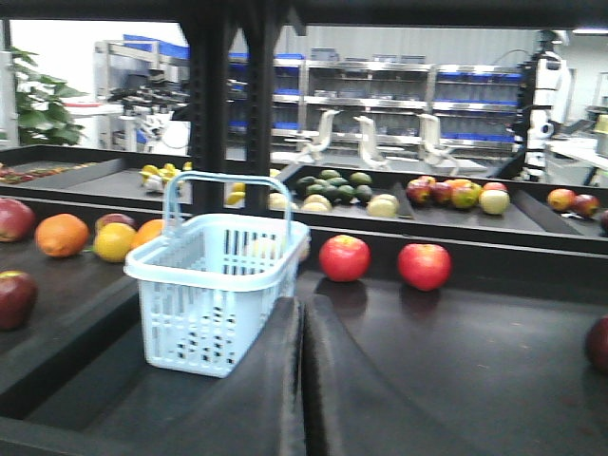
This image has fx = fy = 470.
Depth of the spot at pixel 357,181 from the viewer? [centimeters]
173.3 centimetres
How far from the camera would you say the spot at pixel 393,188 is? [centimeters]
171.5 centimetres
Quick one: the spot at pixel 191,74 nearer the lens than the spot at pixel 35,411?
no
Please tell me the depth of the spot at pixel 552,238 as seen from the camera. [centimeters]
105.3 centimetres
How far from the spot at pixel 292,373 is the spot at pixel 552,238? [centimeters]
112.0 centimetres
Which is more close to camera, the spot at pixel 191,53 or the spot at pixel 292,373?
the spot at pixel 292,373
How far is the spot at pixel 191,53 to the spot at pixel 393,188? [centimeters]
93.8 centimetres
